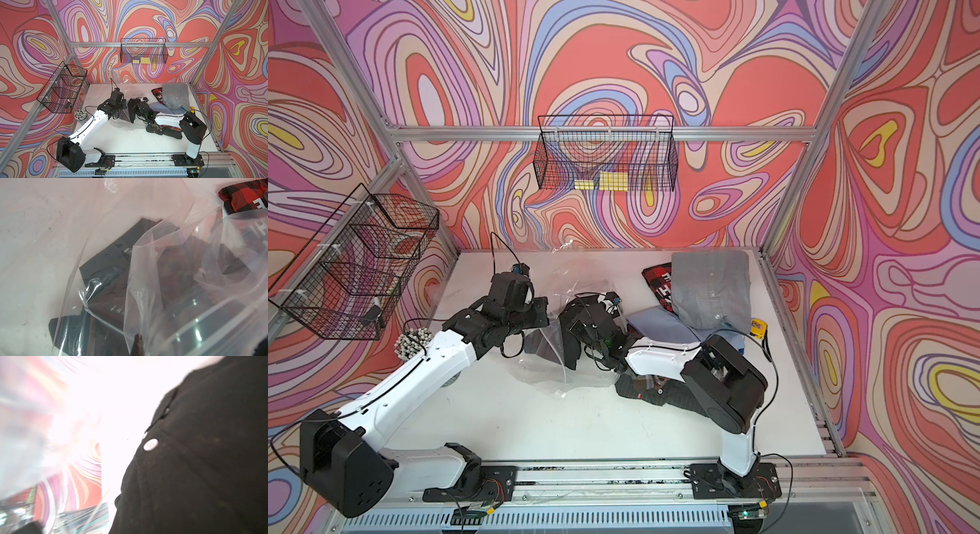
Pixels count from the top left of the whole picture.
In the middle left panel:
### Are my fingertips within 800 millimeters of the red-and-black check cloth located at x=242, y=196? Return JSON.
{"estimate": true}

